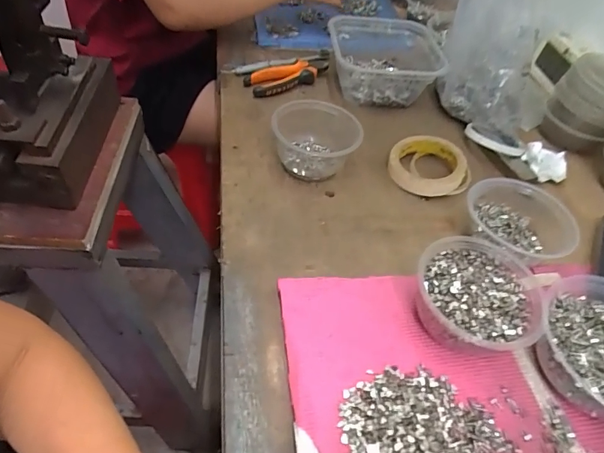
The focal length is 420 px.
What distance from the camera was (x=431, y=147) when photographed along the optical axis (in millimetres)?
603

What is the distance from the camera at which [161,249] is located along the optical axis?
103.0 cm

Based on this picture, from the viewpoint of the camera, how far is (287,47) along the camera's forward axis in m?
0.76

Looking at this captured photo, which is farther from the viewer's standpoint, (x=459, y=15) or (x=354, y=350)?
(x=459, y=15)

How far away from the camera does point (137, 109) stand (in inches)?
26.18

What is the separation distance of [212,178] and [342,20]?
572 mm

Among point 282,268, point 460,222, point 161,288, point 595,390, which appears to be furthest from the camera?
point 161,288

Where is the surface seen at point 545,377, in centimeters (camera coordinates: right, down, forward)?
(22.7, 14.1, 41.2)

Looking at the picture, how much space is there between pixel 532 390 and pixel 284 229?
0.29m

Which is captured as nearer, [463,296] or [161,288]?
[463,296]

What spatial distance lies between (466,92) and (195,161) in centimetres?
70.1

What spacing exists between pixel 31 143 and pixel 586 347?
59.1 centimetres

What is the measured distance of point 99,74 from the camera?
56.7 cm

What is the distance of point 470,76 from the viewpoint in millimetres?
650

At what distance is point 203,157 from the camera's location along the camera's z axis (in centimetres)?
110.4

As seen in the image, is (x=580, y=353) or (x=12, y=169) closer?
(x=580, y=353)

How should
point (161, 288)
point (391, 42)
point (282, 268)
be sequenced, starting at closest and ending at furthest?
1. point (282, 268)
2. point (391, 42)
3. point (161, 288)

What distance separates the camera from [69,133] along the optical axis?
498mm

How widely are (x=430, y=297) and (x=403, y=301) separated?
0.184 ft

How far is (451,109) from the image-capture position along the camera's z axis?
0.67 metres

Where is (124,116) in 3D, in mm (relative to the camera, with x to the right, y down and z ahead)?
(-278, -173, 644)

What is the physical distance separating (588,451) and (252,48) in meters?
0.71

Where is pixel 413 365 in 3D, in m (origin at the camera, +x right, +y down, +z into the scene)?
(0.103, 0.129, 0.403)
